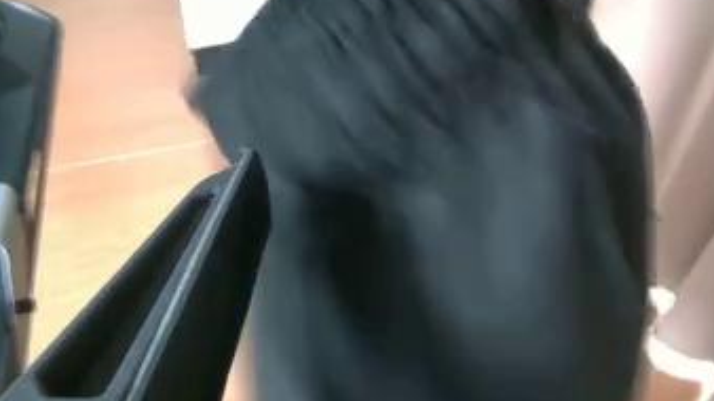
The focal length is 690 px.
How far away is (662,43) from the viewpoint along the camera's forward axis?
1.094 meters

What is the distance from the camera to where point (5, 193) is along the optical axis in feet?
1.601

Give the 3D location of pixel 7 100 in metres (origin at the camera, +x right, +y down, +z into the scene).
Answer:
(-0.253, -0.074, 0.546)

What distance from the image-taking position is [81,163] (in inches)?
65.18

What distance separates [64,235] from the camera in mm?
1509

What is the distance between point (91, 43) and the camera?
1.967 m

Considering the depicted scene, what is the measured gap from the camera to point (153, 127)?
173.5 cm

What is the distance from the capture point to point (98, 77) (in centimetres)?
186.3

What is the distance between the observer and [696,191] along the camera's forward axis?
1.134m

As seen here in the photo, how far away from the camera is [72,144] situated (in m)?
1.694
